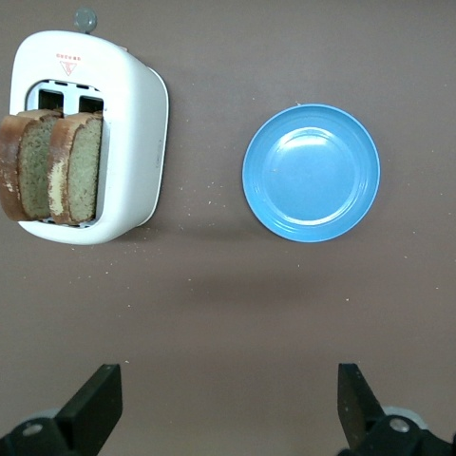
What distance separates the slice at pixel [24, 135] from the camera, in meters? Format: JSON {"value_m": 0.321}
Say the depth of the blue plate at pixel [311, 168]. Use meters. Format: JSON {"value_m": 0.546}
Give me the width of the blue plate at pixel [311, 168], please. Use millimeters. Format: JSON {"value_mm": 197}
